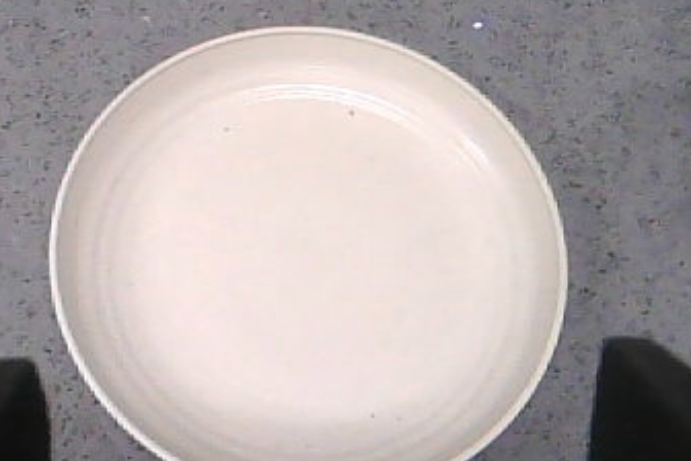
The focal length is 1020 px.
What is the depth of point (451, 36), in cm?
47.1
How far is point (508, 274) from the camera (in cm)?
39.8
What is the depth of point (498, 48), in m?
0.470
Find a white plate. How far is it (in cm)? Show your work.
Location: (307, 243)
Opposite edges: (52, 265), (564, 265)
Size in pixels = 564 − 52 = 512 px
Actual size ≈ 19.0 cm
Distance from the camera = focal length × actual size / size in pixels = 1020 × 19.0 / 512 = 37.9 cm
